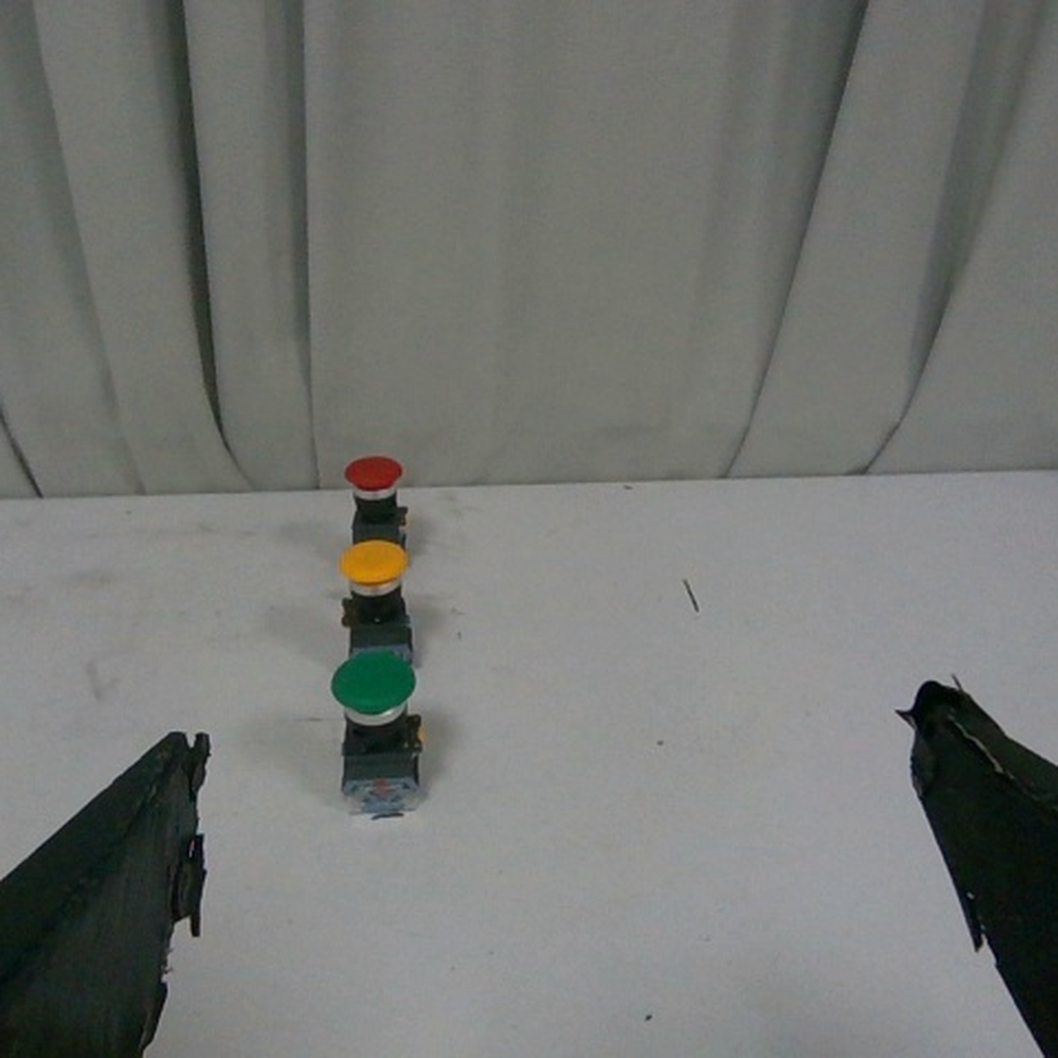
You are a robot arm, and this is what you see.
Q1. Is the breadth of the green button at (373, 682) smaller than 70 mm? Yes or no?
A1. yes

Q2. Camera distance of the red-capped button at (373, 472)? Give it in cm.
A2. That's 58.3 cm.

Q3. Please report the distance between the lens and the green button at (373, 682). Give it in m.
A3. Roughly 0.399 m from the viewpoint.

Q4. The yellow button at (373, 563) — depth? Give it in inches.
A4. About 19.1 in from the camera.

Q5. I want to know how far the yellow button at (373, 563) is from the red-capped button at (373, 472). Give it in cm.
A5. It comes to 11.3 cm.

